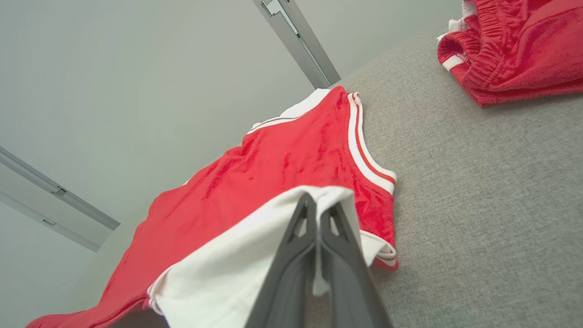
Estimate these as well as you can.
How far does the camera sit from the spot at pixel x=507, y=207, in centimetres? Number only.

14.4

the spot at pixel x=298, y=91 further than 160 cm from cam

No.

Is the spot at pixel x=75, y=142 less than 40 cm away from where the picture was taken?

No.

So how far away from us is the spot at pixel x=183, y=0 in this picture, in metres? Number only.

0.600

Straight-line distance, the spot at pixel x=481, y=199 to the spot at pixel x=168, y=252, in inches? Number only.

12.6

